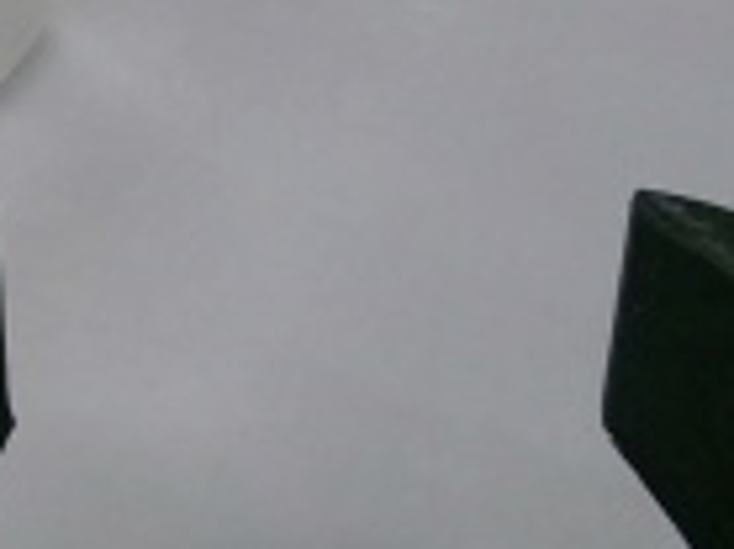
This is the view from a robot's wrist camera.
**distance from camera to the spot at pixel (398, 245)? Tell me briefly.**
The spot at pixel (398, 245) is at a depth of 8.7 inches.

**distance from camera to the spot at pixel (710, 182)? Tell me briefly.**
The spot at pixel (710, 182) is at a depth of 9.3 inches.

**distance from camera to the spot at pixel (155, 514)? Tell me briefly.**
The spot at pixel (155, 514) is at a depth of 7.1 inches.

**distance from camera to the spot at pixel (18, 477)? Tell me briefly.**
The spot at pixel (18, 477) is at a depth of 7.2 inches.

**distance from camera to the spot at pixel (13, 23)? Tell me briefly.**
The spot at pixel (13, 23) is at a depth of 9.4 inches.

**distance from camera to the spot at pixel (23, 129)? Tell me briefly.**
The spot at pixel (23, 129) is at a depth of 9.4 inches.

